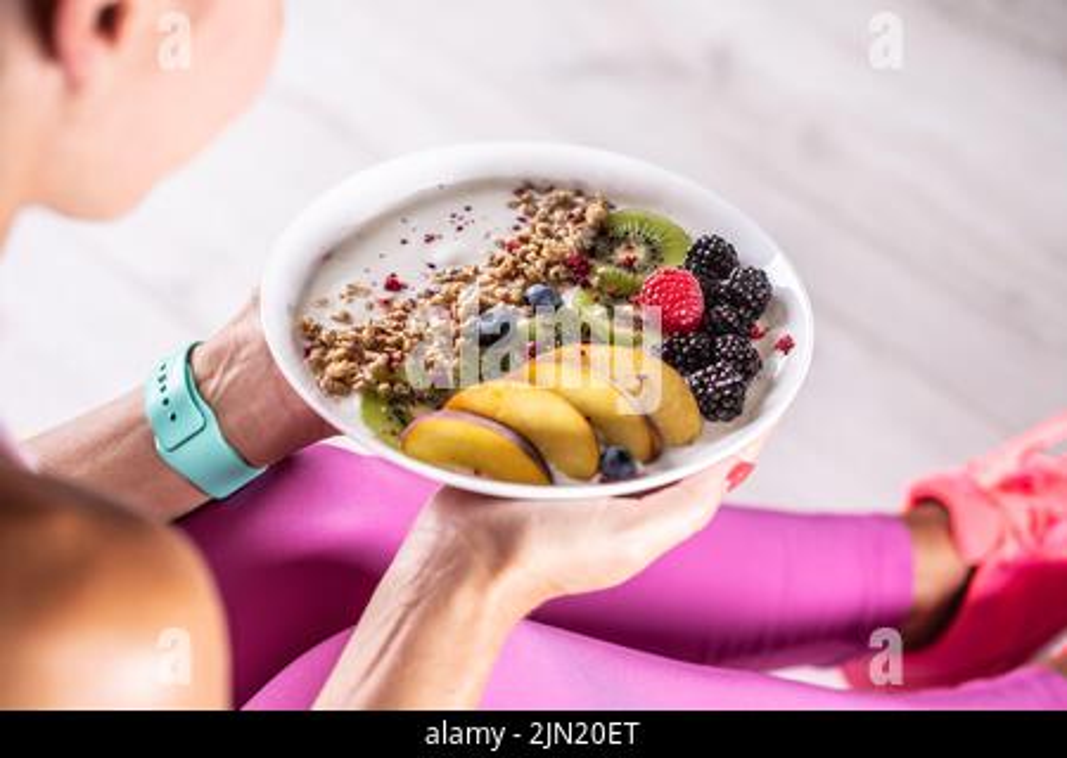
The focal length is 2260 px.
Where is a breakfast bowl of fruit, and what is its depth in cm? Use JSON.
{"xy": [537, 318], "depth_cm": 85.3}
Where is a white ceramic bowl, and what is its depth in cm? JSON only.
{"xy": [556, 171], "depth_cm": 90.9}
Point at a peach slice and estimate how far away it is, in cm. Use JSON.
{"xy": [537, 422], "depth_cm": 80.1}
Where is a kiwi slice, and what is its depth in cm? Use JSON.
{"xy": [641, 242], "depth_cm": 88.6}
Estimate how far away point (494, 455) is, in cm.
79.0
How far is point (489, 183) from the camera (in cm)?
91.0
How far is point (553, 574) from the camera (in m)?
0.801
